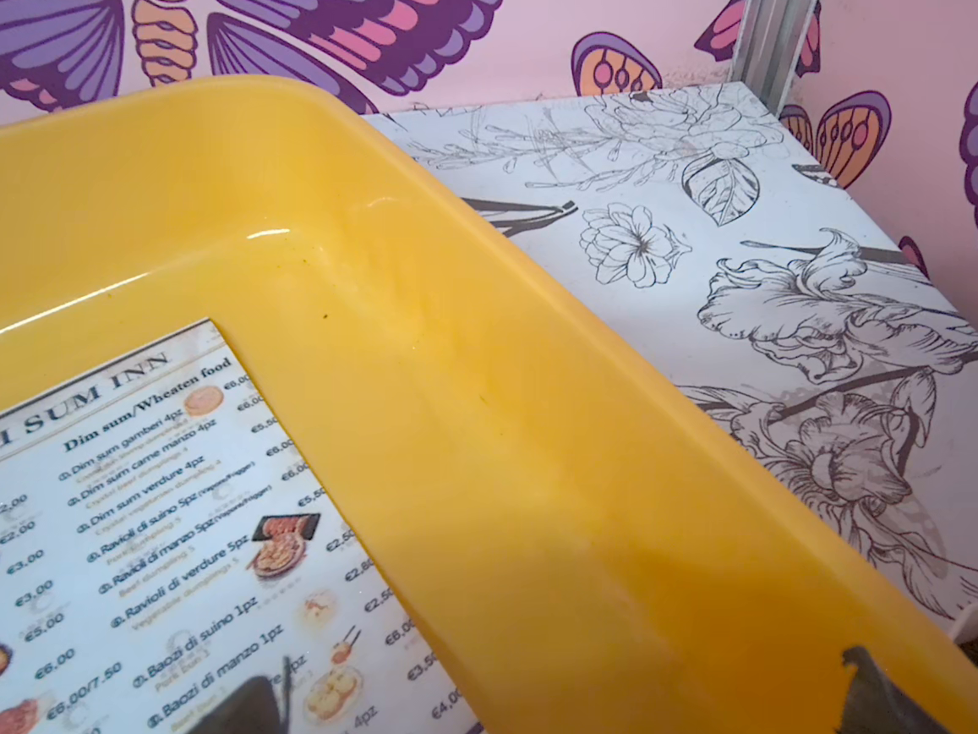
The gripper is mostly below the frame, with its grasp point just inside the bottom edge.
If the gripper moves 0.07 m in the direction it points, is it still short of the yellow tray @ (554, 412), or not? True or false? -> true
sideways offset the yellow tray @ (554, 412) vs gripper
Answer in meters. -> left 0.003
